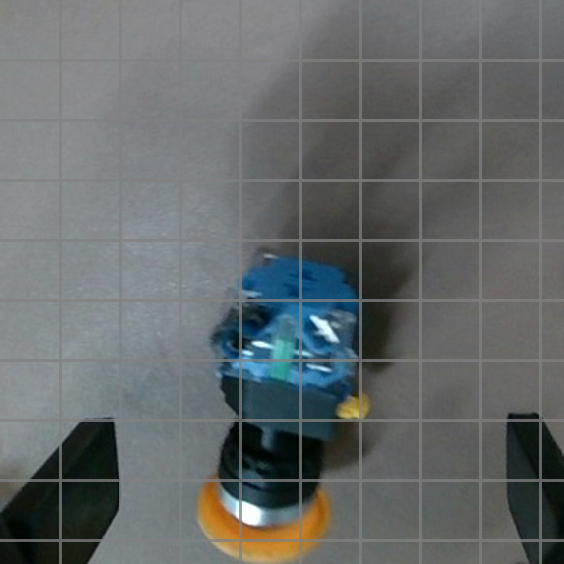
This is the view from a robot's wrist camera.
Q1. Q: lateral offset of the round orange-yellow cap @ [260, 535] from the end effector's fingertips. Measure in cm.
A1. left by 1.5 cm

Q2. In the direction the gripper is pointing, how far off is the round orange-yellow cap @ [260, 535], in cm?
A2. 1.1 cm

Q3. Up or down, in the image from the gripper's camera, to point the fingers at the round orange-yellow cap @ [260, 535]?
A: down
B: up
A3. A

